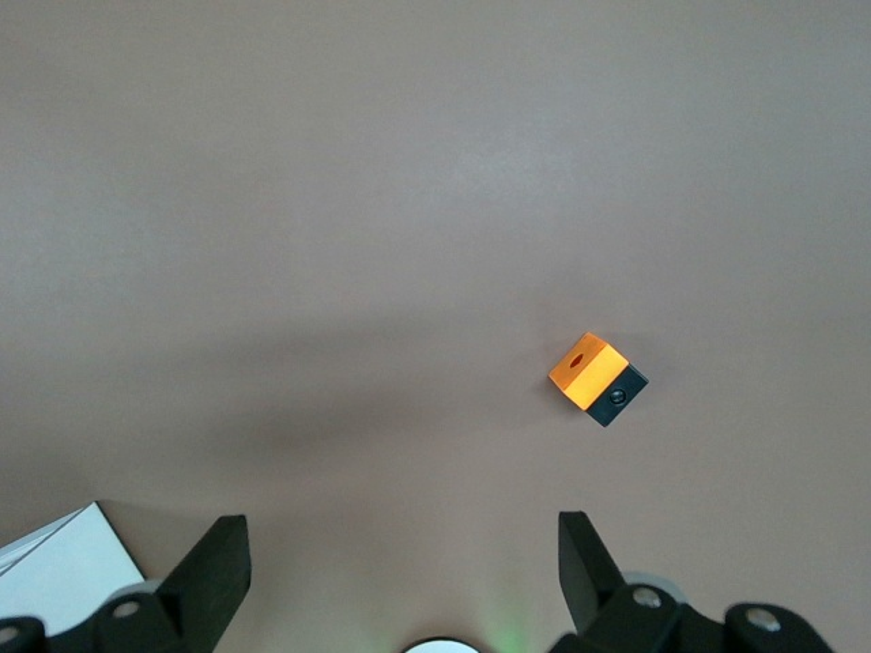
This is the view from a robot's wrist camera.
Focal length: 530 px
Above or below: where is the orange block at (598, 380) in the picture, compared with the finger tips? above
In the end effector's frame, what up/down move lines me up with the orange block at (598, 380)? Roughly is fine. down by 4 cm
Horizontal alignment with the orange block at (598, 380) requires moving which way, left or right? right
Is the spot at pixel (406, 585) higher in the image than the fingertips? no
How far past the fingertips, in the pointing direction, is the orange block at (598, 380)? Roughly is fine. approximately 40 cm
